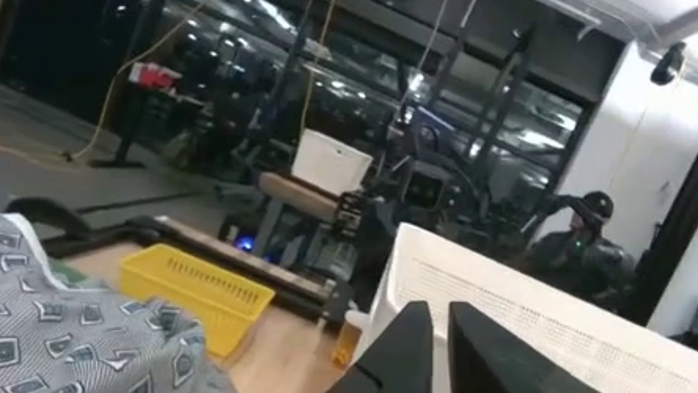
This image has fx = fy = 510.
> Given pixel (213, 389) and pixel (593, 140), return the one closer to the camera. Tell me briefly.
It's pixel (213, 389).
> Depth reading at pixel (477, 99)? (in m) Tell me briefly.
Approximately 4.41 meters.
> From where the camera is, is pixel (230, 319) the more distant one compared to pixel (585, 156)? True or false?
False.
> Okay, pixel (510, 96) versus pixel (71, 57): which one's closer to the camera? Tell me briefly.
Pixel (510, 96) is nearer the lens.
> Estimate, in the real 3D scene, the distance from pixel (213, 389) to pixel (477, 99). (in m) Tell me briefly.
Just about 4.38 meters.
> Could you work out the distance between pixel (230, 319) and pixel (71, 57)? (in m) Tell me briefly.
Looks like 5.59 meters.
